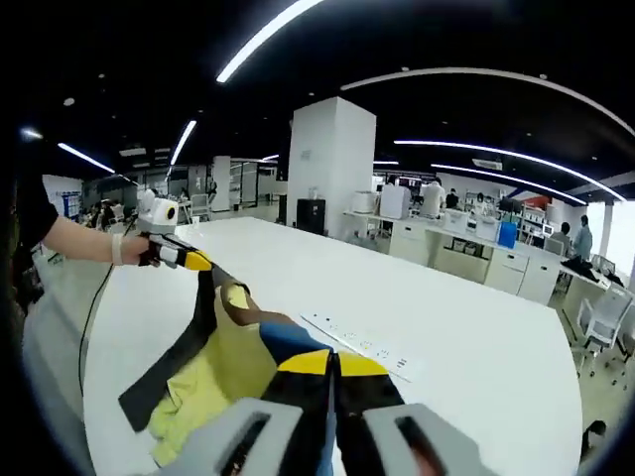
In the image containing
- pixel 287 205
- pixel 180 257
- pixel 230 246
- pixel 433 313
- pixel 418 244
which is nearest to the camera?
pixel 180 257

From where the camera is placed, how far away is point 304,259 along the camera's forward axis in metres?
0.86

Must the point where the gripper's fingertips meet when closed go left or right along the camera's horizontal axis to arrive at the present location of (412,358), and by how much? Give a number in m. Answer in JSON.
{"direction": "right", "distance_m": 0.149}

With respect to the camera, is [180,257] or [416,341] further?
[416,341]

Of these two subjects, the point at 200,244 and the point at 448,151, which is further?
the point at 448,151

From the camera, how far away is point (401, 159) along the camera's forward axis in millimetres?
5544

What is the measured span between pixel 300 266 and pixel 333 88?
297.1 centimetres

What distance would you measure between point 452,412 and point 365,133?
3.57 m

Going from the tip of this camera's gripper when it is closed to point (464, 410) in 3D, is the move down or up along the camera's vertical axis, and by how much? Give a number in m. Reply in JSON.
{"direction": "down", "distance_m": 0.195}

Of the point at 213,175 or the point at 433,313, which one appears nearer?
the point at 433,313

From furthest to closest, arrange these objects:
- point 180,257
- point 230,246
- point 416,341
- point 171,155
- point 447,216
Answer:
point 171,155 > point 447,216 > point 230,246 > point 416,341 > point 180,257

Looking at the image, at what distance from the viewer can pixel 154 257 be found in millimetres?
269

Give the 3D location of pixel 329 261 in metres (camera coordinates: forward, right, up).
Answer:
(0.861, 0.001, -0.031)

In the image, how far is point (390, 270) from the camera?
2.626 feet

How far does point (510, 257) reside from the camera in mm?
1414

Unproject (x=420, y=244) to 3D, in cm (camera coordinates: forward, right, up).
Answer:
(210.4, 97.0, 10.0)

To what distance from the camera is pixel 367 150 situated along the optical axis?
309.5cm

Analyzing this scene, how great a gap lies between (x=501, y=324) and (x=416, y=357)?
1.080 ft

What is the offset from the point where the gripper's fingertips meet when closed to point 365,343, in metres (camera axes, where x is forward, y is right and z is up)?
(0.268, 0.062, -0.128)

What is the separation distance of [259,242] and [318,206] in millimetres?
1822

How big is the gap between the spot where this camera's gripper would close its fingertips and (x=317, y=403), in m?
0.07

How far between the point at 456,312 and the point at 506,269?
5.282ft

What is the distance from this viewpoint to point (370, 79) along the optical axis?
6.700 ft

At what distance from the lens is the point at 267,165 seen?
5.34 metres

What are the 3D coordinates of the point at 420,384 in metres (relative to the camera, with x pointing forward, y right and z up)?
(0.284, 0.155, -0.224)

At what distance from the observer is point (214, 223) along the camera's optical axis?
5.072ft

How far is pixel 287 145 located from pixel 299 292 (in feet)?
11.63
